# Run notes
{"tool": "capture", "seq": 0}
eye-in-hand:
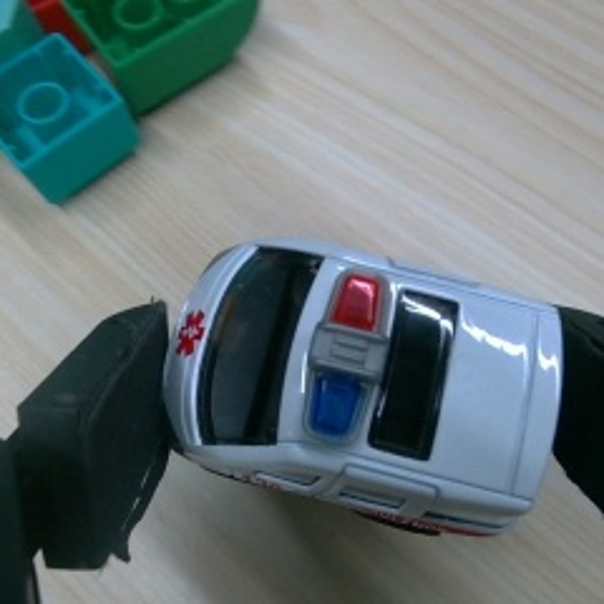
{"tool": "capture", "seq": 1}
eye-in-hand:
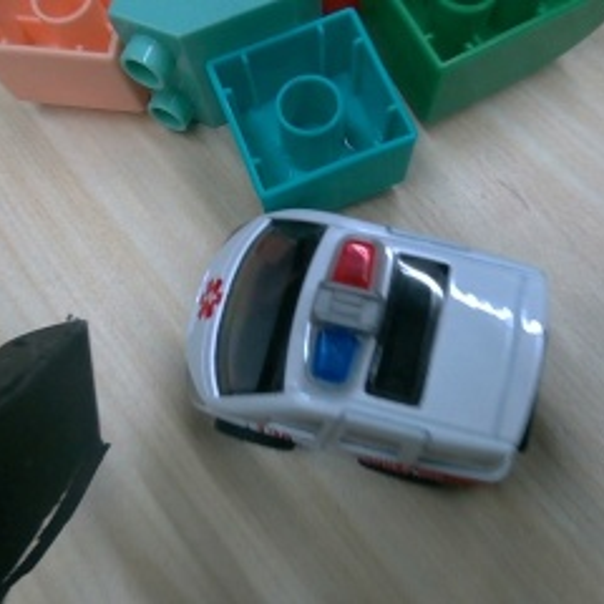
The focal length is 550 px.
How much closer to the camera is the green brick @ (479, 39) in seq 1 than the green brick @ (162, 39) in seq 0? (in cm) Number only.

3.7

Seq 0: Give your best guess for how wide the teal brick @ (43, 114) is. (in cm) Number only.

3.2

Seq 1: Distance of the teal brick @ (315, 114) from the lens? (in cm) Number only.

11.0

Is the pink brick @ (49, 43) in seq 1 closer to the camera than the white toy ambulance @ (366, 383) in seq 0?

nope

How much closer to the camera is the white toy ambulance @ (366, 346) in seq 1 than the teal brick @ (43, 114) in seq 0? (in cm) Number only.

7.5

